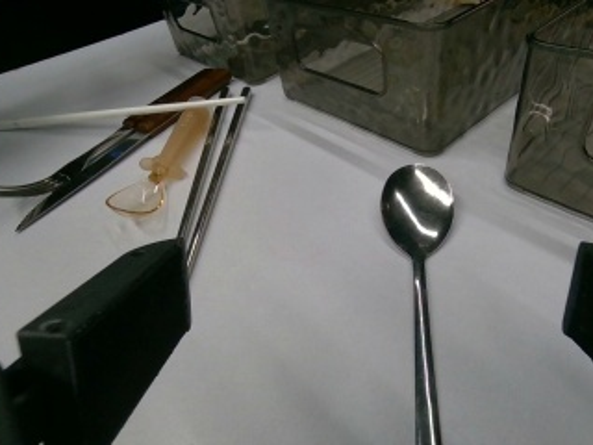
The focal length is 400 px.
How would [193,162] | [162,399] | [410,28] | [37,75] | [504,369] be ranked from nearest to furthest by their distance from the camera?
1. [504,369]
2. [162,399]
3. [410,28]
4. [193,162]
5. [37,75]

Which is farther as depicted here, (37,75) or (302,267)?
(37,75)

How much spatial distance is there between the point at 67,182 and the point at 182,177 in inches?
3.22

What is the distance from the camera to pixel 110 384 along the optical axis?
7.0cm

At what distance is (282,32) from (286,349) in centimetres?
21.7

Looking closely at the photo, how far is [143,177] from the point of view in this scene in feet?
0.922

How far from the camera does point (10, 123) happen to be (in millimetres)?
378

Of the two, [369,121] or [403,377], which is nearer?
[403,377]

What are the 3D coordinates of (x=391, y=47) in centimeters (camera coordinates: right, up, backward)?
(5.1, 9.3, -21.0)

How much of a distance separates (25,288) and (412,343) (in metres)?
0.200

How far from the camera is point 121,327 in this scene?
73 millimetres

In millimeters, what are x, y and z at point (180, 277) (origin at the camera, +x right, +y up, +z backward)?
(-25, -12, -92)

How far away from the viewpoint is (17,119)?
377 millimetres

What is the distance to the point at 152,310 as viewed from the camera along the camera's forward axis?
8.2 cm

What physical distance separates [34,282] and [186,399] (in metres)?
0.122

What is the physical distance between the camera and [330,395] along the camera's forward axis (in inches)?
5.81

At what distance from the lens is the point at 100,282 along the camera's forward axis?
0.254 feet

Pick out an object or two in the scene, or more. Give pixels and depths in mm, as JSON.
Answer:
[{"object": "spoon", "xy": [417, 210], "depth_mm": 194}]
